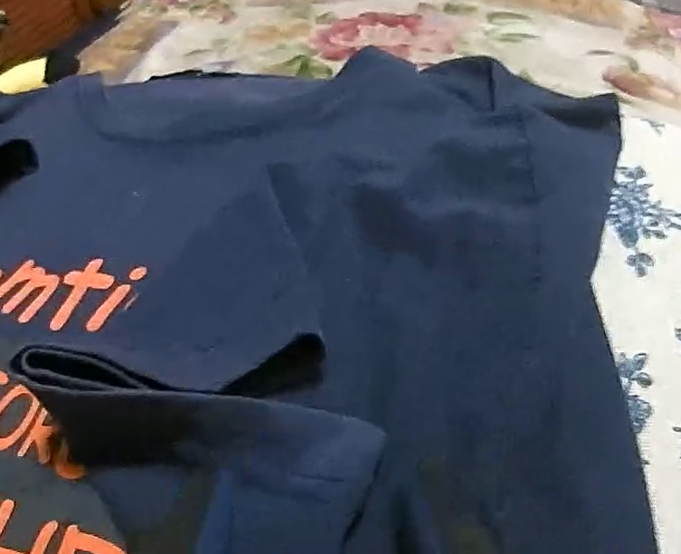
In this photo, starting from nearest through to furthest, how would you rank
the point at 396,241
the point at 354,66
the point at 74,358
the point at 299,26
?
the point at 74,358 → the point at 396,241 → the point at 354,66 → the point at 299,26

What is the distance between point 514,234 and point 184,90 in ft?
0.600

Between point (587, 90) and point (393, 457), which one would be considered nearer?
point (393, 457)

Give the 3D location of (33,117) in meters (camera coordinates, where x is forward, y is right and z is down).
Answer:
(0.281, -0.177, -0.097)

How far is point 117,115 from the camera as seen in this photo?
0.260 meters

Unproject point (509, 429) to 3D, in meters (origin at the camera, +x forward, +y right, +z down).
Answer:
(0.131, 0.043, 0.037)

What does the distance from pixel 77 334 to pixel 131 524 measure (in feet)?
0.237

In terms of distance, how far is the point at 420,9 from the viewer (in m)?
1.019

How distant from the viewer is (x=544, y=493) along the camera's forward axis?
118 millimetres

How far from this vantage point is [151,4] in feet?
3.754

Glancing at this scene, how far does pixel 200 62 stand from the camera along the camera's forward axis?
0.937m

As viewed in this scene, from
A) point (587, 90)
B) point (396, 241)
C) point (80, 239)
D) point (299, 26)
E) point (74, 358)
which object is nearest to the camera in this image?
point (74, 358)

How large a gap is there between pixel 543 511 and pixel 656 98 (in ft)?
2.814

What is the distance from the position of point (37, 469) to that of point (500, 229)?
15.9cm

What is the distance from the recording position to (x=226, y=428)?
4.91 inches

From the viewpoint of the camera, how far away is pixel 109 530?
12.1 cm

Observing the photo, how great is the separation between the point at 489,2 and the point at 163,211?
3.451ft

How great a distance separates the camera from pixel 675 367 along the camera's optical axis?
0.143 meters

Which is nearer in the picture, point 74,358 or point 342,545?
point 342,545

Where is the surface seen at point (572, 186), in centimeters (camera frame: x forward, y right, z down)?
(18.1, 8.0, -3.2)

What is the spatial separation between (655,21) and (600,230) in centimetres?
111.3

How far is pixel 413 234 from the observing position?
0.179 metres

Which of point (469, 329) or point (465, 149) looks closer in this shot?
point (469, 329)
